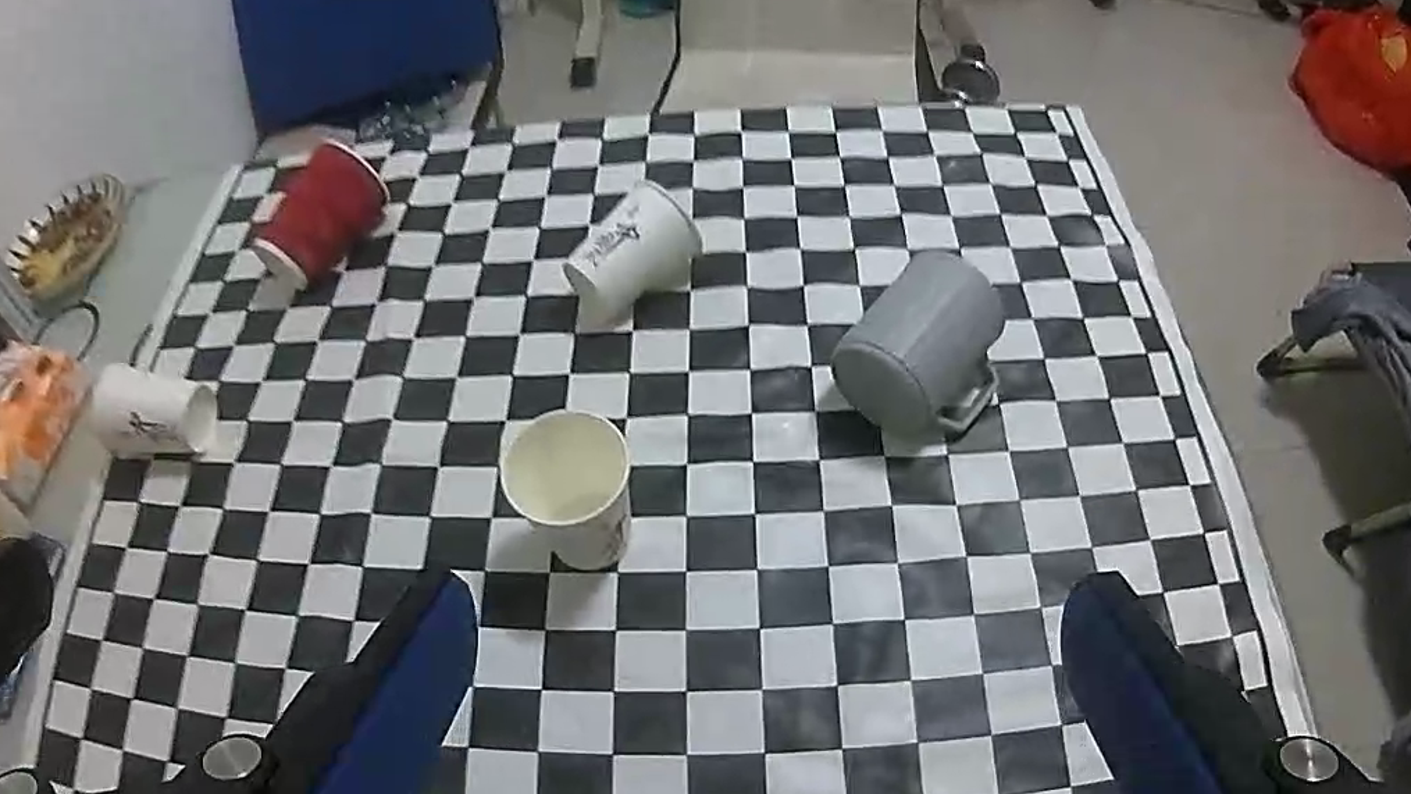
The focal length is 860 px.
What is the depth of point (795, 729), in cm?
45.5
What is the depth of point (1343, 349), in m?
1.456
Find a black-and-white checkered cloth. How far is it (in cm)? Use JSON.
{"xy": [808, 720], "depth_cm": 45.8}
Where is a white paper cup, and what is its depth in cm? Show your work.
Pixel: (567, 463)
Endpoints: (503, 490), (629, 490)
Span in pixels = 629 - 503 = 126 px
Actual span ~ 7.1 cm
Distance from the camera = focal length * actual span / span in pixels = 860 * 7.1 / 126 = 48.5 cm
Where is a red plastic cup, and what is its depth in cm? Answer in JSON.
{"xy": [328, 206], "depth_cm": 64.3}
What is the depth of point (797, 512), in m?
0.542
